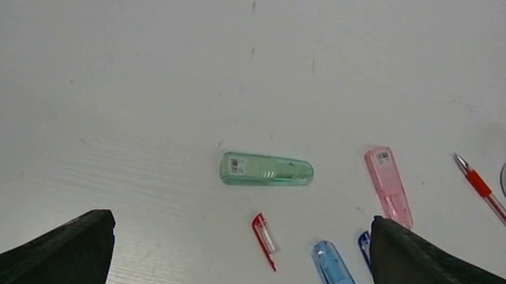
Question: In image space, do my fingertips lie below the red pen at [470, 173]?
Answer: yes

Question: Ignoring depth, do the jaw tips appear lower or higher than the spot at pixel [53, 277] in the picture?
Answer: higher

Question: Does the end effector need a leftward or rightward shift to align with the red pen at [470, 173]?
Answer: right

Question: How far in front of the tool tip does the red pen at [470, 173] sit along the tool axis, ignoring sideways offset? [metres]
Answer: 0.222

